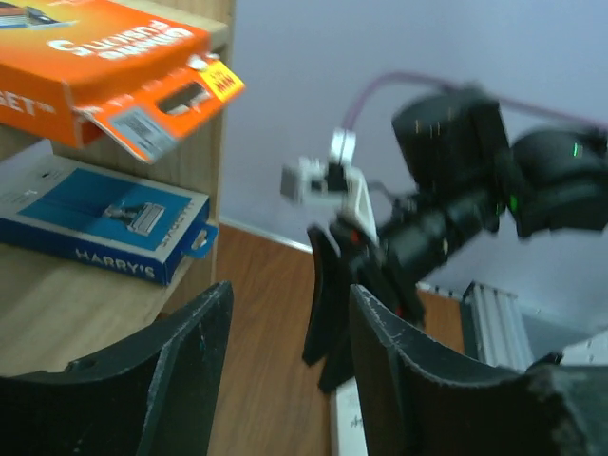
**Question:** Which direction in the picture, left or right, would the orange pack travel if it were pushed directly toward the gripper? Answer in JSON.
**Answer:** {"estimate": "right"}

**Question:** If the orange pack were dragged vertically to the bottom of the photo, would the bottom-left quarter contain it? Answer in JSON.
**Answer:** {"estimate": "yes"}

